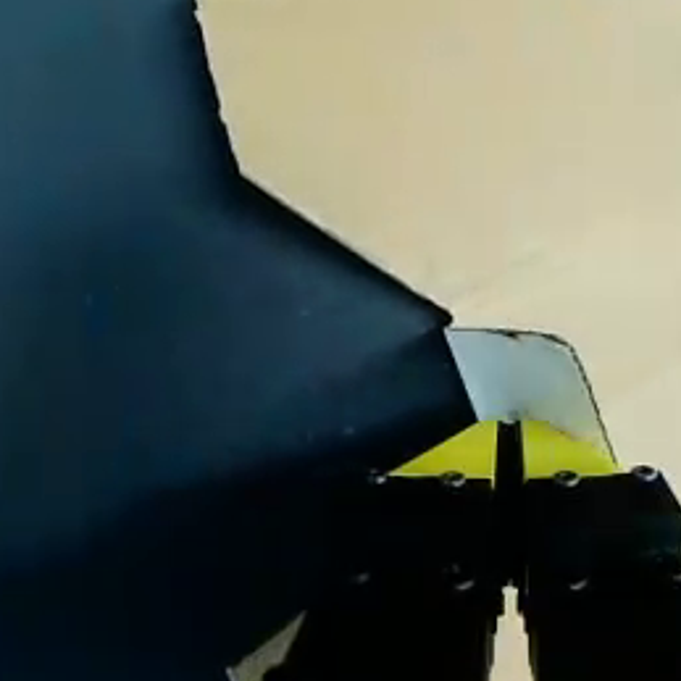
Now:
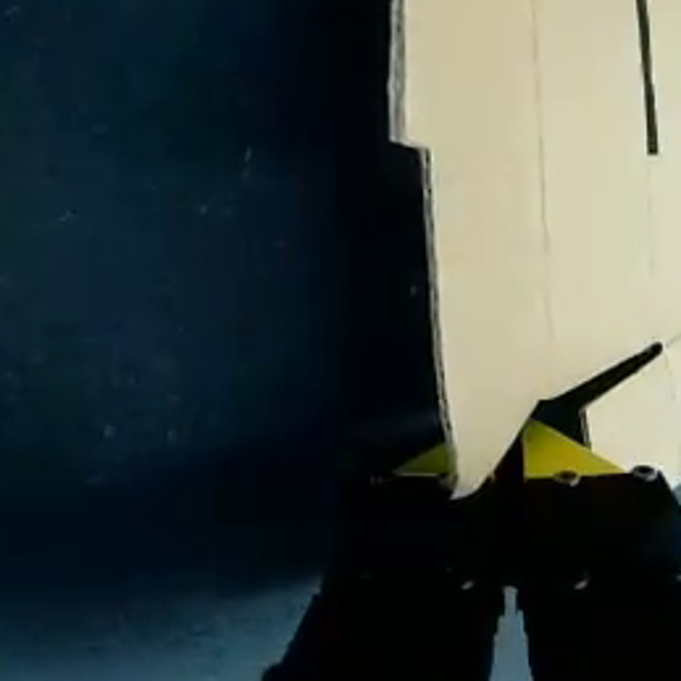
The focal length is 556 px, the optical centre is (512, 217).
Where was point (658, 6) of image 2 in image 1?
hidden
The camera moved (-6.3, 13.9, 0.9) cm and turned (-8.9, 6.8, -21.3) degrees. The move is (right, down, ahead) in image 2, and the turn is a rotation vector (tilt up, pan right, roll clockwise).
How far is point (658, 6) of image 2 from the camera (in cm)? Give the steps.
In image 1: hidden, so can't triangulate
Depth ≈ 12.8 cm
